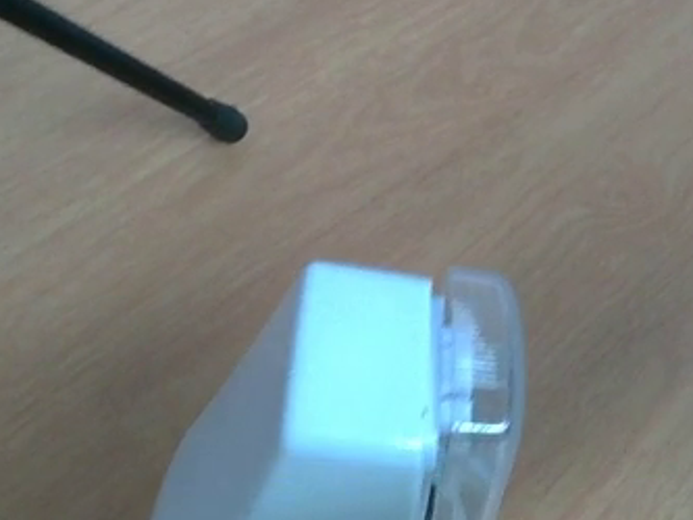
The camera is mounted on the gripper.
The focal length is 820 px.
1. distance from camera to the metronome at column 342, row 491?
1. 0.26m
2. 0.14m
2
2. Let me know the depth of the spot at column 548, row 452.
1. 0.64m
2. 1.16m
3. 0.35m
3
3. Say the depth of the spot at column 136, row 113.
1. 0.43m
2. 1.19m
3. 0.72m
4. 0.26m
1
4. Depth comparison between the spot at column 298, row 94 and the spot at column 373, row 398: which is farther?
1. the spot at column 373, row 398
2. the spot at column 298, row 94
2
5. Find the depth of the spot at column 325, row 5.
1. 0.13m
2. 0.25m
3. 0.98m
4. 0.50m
4
